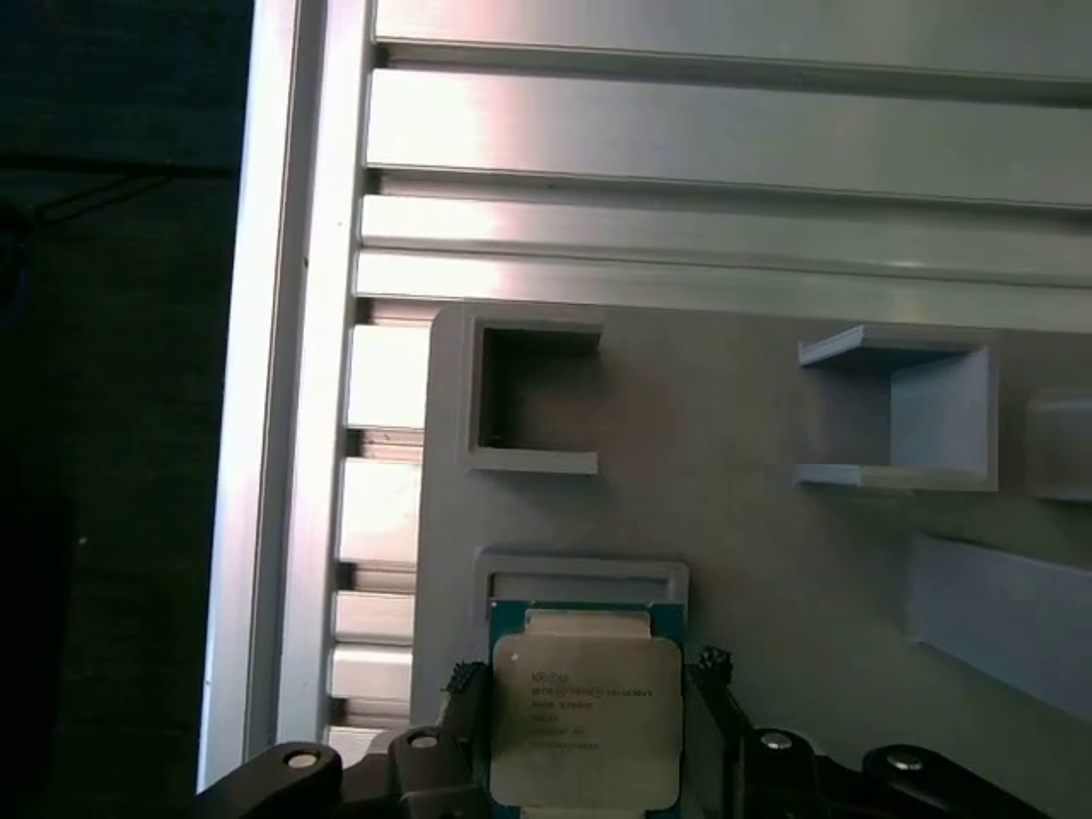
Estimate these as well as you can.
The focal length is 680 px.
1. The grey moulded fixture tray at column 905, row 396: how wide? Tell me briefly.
Around 49 mm, I'd say.
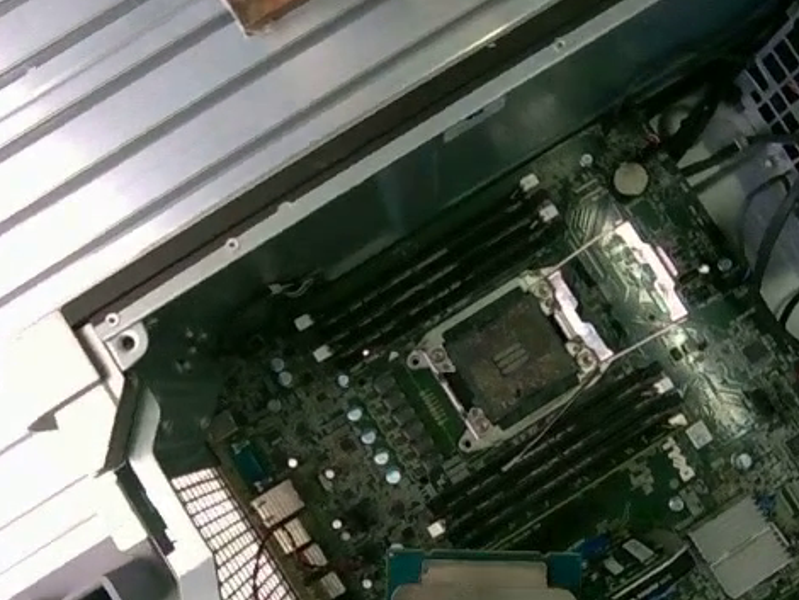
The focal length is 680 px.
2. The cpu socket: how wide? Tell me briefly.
Around 85 mm, I'd say.
